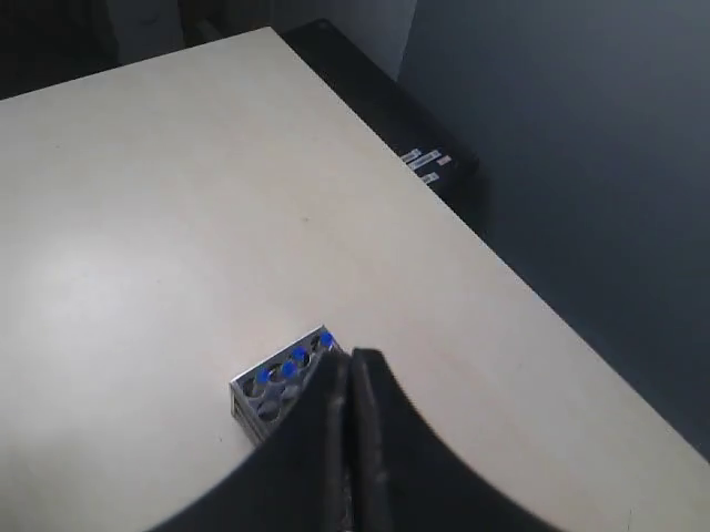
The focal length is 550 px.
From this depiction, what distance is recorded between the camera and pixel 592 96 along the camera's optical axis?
0.912m

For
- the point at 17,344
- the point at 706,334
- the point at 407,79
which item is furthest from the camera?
the point at 407,79

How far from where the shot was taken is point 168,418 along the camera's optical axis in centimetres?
56.7

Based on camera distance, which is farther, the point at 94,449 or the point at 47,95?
the point at 47,95

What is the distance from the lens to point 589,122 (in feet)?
3.069

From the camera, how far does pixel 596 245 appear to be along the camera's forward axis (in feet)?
3.337

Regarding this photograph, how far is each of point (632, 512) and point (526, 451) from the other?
0.122m

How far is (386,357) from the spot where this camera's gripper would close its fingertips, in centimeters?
53.4

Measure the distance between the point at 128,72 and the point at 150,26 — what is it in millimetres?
803

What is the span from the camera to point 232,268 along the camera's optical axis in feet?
2.222

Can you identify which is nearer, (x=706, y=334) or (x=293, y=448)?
(x=293, y=448)

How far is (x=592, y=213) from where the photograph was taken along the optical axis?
3.273 feet

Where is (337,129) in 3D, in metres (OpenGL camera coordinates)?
(-0.025, 0.179, -0.852)

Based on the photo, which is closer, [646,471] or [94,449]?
[94,449]

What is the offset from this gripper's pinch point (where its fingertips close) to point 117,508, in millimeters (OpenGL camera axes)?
(-220, -215, -395)

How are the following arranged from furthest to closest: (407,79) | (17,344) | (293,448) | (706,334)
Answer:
(407,79) > (706,334) > (17,344) > (293,448)

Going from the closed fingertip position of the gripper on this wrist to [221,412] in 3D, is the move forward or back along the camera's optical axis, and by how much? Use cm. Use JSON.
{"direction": "forward", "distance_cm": 45.7}

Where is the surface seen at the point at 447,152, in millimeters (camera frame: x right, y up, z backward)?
(196, 190, -1141)

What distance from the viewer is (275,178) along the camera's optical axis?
2.540 feet

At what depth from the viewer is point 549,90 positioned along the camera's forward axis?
3.216 ft

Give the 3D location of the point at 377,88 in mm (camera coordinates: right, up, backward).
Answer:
(54, 350, -1231)

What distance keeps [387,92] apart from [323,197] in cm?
54.7

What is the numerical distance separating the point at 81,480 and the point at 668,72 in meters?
0.894

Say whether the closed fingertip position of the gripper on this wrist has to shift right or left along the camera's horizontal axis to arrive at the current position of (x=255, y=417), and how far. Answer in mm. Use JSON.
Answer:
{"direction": "left", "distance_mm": 88}

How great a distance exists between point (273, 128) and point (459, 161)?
455 mm

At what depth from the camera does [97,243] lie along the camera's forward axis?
0.674 m

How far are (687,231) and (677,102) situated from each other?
20.0cm
